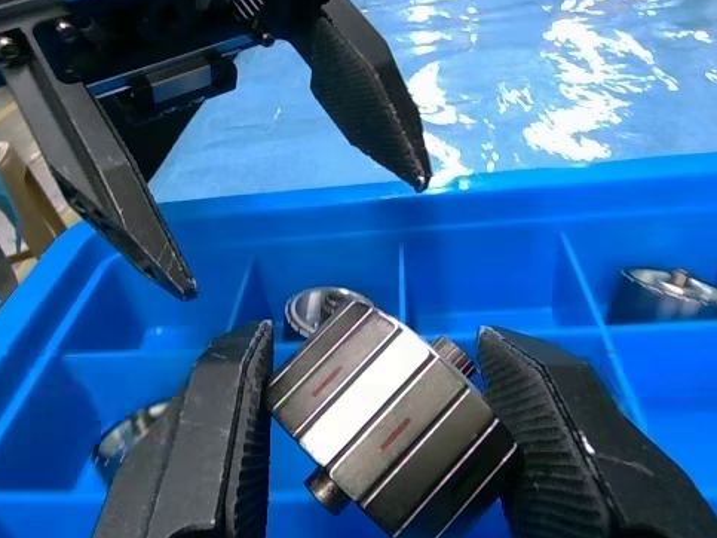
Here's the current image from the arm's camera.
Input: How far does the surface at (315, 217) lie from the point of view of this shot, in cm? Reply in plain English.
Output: The depth of the surface at (315, 217) is 19.4 centimeters.
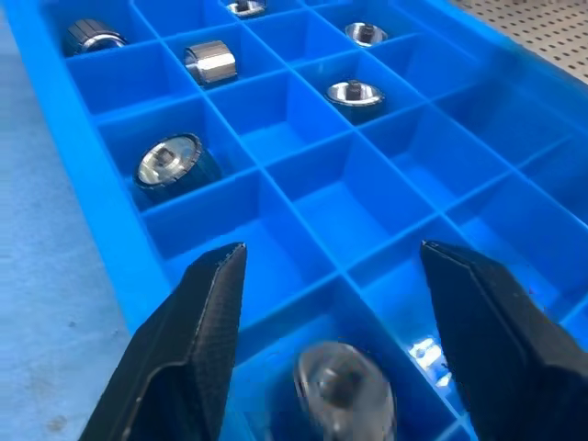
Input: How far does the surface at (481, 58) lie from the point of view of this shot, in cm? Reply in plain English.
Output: The depth of the surface at (481, 58) is 21.0 centimeters.
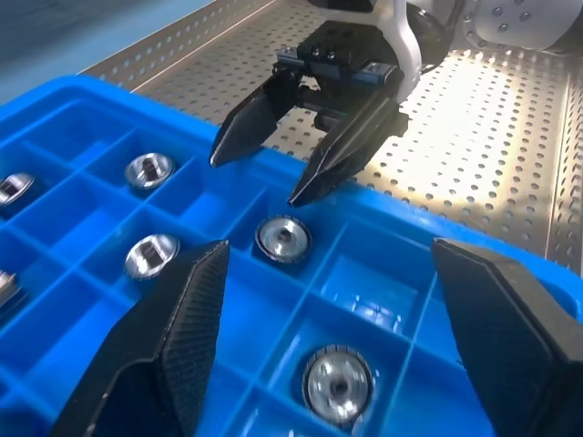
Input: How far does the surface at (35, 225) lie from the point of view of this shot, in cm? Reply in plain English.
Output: The depth of the surface at (35, 225) is 21.4 centimeters.
